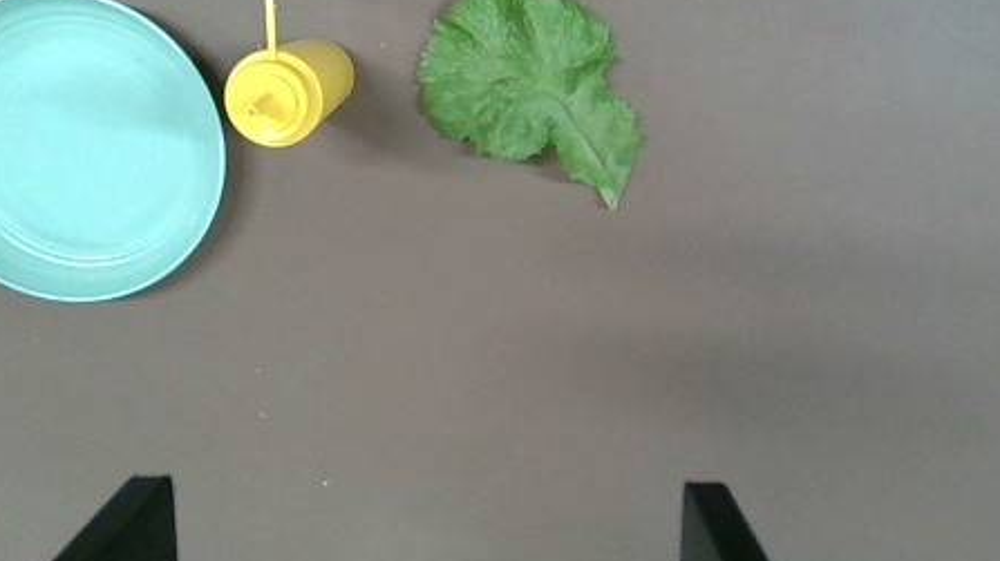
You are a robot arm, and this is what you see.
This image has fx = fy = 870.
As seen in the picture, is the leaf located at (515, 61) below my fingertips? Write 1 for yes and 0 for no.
0
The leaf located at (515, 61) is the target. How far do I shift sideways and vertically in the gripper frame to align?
28 millimeters to the right and 93 millimeters up
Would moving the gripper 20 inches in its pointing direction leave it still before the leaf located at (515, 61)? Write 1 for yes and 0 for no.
0
